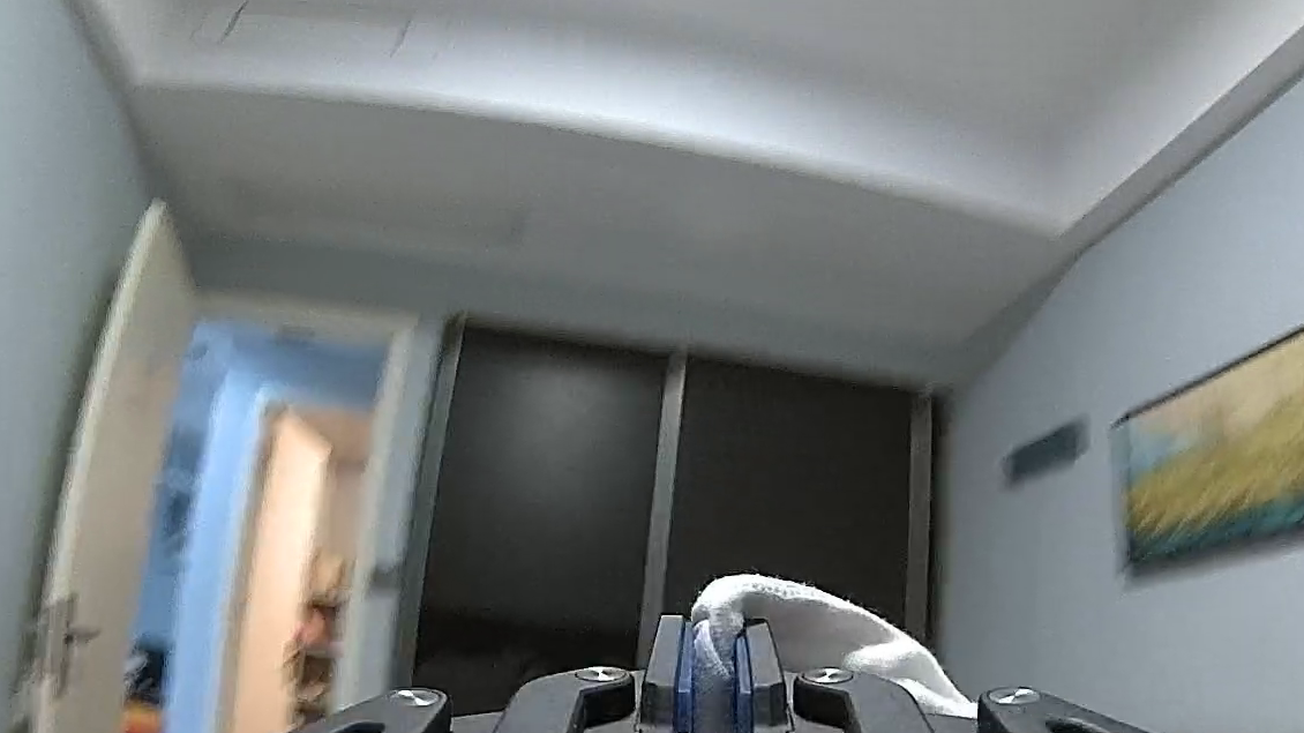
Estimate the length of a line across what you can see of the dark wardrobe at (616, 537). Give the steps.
Real size ≈ 164.2 cm
Edge pixels: (414, 509), (928, 582)
Size in the image = √((928 - 414)² + (582 - 509)²) = 519 px
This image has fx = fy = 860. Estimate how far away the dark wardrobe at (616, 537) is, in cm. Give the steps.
Distance from the camera = focal length × real size / size in the image = 860 × 164.2 / 519 = 272.1 cm
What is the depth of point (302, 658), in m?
3.693
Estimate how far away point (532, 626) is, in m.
2.442
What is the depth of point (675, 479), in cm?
265.1
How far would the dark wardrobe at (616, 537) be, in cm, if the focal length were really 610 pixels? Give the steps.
Distance from the camera = focal length × real size / size in the image = 610 × 164.2 / 519 = 193.0 cm
